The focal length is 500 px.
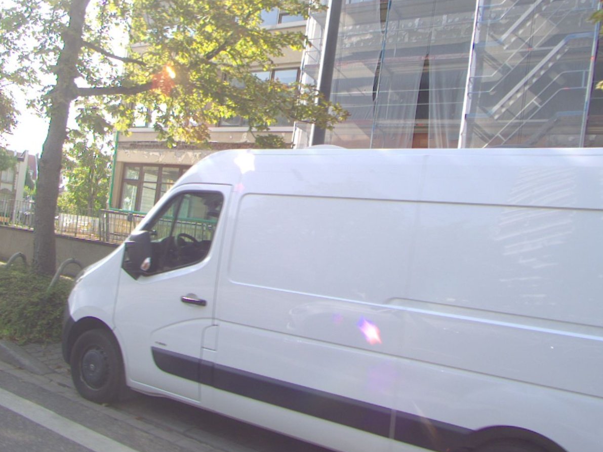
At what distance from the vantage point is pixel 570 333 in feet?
9.29

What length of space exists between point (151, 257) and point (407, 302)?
2.33 metres

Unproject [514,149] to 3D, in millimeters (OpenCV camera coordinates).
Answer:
(1334, -455, 3219)

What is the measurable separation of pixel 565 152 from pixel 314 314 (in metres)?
1.87

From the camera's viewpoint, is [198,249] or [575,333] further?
[198,249]

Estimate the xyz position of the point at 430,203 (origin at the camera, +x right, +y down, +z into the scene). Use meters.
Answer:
(0.85, -0.14, 3.36)

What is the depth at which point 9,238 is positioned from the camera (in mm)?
13926

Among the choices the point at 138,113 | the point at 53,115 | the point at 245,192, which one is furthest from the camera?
the point at 138,113

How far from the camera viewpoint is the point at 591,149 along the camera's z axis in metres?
3.02

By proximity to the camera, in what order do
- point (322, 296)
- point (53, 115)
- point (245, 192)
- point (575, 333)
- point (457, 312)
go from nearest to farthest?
point (575, 333)
point (457, 312)
point (322, 296)
point (245, 192)
point (53, 115)

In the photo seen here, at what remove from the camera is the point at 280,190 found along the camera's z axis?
3.88 m

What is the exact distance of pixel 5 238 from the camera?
1407cm

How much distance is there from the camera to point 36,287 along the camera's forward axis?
656 centimetres

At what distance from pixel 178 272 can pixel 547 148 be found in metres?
2.87

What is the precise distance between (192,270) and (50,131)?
417cm

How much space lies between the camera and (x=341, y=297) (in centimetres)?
350

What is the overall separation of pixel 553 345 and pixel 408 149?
150 cm

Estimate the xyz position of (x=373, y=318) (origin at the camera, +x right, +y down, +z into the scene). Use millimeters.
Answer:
(483, 603, 3349)

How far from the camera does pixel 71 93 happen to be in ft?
23.2

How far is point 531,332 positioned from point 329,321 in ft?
4.20

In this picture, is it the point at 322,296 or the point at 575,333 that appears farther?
the point at 322,296

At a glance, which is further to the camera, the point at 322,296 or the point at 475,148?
the point at 322,296

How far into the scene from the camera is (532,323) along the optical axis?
2956mm
